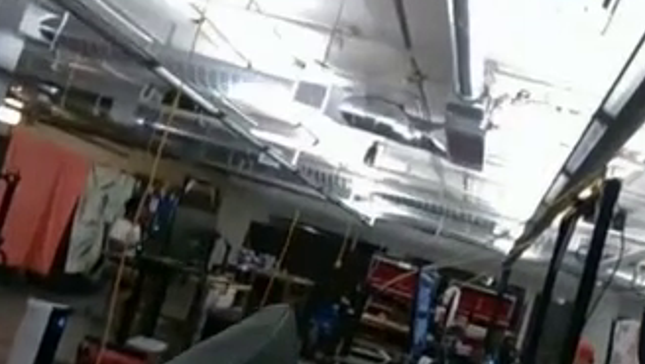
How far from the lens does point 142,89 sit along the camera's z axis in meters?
5.955

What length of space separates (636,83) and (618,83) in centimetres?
17.1

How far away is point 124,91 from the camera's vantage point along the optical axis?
19.528 feet

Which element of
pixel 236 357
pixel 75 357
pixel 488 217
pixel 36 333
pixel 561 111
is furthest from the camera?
pixel 488 217

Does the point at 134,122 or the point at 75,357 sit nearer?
the point at 75,357

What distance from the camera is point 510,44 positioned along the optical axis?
3.613 meters

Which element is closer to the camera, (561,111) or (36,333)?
(36,333)

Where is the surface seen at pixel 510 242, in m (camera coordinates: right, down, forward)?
(1.619, 0.522, 5.313)

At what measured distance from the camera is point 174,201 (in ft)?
19.131

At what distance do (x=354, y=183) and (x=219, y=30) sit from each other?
169.1 cm

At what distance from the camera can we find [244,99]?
556.7 cm

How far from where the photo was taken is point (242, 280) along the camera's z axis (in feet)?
18.480

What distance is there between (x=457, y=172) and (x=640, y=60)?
132.05 inches

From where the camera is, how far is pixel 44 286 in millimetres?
5137

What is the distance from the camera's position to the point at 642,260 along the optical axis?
4984 millimetres

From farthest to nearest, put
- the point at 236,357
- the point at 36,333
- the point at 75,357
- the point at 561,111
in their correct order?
the point at 75,357 → the point at 561,111 → the point at 36,333 → the point at 236,357

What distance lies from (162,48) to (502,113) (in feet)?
8.950

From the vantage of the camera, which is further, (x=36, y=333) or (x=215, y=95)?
(x=215, y=95)

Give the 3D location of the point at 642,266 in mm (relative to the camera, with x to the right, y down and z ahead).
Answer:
(2670, 700, 4972)

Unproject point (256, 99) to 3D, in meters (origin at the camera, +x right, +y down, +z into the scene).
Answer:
(-0.525, -0.680, 5.512)

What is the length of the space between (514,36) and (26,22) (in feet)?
13.892

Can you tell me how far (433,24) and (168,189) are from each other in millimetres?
2954

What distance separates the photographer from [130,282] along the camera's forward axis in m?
5.533
